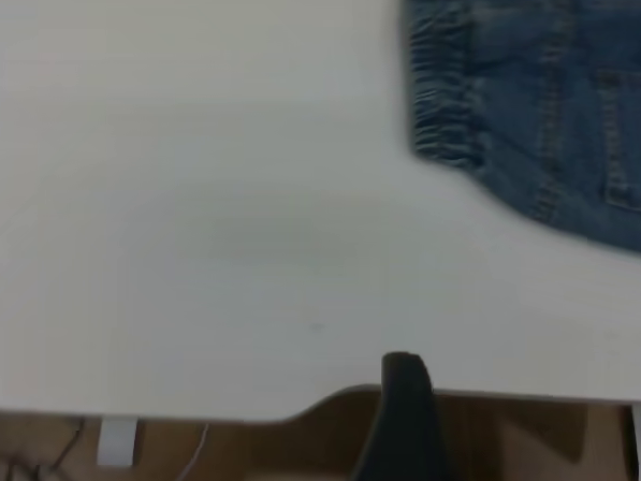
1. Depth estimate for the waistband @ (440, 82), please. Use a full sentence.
The range from the camera to the waistband @ (440, 82) is 0.458 m.
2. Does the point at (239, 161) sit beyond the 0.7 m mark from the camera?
no
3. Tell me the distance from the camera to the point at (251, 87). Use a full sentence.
The distance from the camera to the point at (251, 87) comes out to 0.475 m.
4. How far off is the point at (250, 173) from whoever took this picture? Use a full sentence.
The point at (250, 173) appears at a camera distance of 0.448 m.
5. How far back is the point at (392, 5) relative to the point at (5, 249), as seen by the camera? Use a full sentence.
The point at (392, 5) sits deeper in the scene than the point at (5, 249), by 0.097 m.
